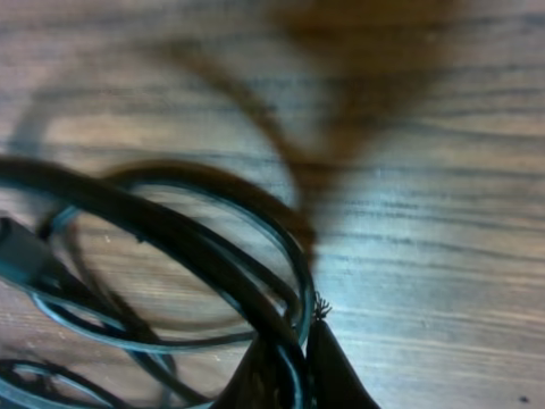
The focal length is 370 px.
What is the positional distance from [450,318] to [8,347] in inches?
8.02

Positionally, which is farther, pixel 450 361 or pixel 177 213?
pixel 450 361

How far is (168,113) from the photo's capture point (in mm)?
85

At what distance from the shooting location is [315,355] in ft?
0.234

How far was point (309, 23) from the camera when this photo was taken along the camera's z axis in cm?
6.7

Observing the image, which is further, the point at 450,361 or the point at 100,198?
the point at 450,361

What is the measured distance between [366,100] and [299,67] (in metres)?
0.015

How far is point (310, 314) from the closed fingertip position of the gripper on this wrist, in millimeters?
23

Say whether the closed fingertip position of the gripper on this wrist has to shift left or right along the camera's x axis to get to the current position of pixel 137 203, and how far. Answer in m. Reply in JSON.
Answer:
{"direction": "left", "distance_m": 0.039}

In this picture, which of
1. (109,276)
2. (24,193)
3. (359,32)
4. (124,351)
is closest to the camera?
(359,32)

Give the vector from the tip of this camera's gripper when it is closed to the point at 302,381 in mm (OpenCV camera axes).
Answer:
(-2, 2, -18)

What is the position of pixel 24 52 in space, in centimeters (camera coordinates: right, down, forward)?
(-5.2, -3.2, 8.2)

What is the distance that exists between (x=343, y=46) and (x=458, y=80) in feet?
0.076

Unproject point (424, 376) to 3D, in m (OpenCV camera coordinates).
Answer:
(0.063, 0.071, 0.147)

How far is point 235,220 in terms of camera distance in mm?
104

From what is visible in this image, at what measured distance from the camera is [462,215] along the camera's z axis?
89mm

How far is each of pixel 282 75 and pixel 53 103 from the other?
2.15 inches

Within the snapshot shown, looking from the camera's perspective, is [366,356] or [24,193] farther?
[366,356]

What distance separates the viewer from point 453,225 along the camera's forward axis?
0.092 meters

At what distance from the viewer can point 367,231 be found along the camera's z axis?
9.8cm

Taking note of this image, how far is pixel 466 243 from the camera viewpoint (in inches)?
3.74

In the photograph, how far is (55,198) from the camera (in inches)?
3.50

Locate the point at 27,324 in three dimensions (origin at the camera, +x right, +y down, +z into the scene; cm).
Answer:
(-10.7, 5.3, 17.1)

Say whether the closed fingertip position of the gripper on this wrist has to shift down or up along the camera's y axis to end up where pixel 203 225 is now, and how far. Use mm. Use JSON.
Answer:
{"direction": "up", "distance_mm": 28}

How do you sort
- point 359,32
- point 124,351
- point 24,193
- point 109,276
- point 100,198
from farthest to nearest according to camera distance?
point 124,351 > point 109,276 > point 24,193 > point 100,198 > point 359,32

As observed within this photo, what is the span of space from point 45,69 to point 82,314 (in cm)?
9.9

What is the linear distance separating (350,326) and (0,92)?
121 mm
